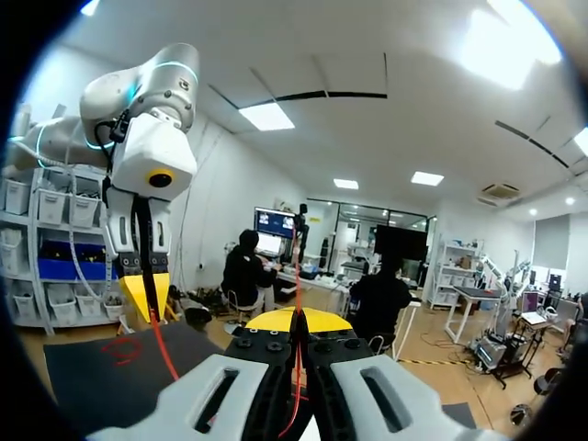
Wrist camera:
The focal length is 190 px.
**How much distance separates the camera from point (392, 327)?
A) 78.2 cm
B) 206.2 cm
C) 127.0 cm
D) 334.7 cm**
C)

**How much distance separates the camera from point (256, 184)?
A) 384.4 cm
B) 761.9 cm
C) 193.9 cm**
A)

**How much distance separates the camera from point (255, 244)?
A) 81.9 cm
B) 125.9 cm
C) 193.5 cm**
C)

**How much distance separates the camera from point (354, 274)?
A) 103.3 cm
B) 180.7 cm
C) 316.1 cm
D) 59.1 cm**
C)

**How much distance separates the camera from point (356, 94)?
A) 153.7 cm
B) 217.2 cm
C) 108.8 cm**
A)

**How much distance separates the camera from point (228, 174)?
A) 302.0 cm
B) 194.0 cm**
A)

